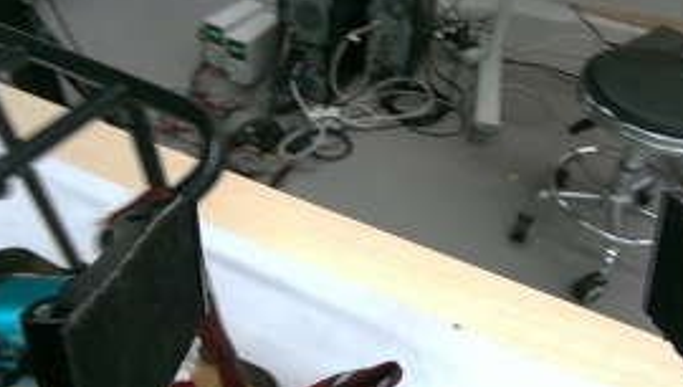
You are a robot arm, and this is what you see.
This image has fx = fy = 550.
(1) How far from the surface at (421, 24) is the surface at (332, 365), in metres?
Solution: Best guess: 1.496 m.
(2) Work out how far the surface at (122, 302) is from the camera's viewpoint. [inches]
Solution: Somewhere near 2.8 in.
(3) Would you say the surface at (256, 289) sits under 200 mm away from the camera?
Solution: No.
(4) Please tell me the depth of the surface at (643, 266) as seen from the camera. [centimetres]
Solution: Depth: 118.6 cm.
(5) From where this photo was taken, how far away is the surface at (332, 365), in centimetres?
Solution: Estimated at 31.4 cm.
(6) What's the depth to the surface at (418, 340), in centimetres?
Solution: 32.7 cm, roughly.
